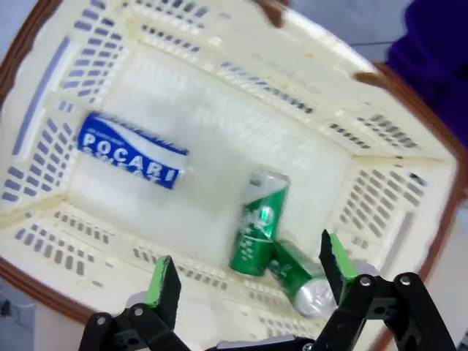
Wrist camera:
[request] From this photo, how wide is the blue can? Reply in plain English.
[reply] To grasp the blue can, the gripper must open about 50 mm.
